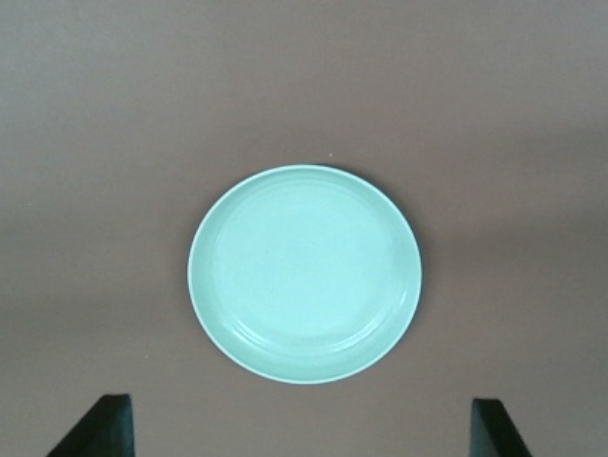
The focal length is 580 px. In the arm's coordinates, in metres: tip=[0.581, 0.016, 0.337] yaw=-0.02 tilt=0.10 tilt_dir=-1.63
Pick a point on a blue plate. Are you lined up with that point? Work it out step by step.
Blue plate: pixel (304, 273)
Where the gripper would land: (330, 188)
Error right in the picture ≈ -0.024 m
Error up in the picture ≈ -0.077 m
Picture right, in the arm's axes = (cos(yaw), sin(yaw)) = (cos(-0.02), sin(-0.02)) = (1.000, -0.020)
Picture up, in the arm's axes = (-sin(yaw), cos(yaw)) = (0.020, 1.000)
Move = error right * picture right + error up * picture up = -0.024 * (1.000, -0.020) + (-0.077) * (0.020, 1.000) = (-0.026, -0.077) m
Goal = tip + move = (0.581, 0.016) + (-0.026, -0.077) = (0.555, -0.061) m
Length of the move = sqrt((-0.026)^2 + (-0.077)^2) = 0.081 m
Lined up (within 0.02 m)? 0.081 >= 0.02, so no
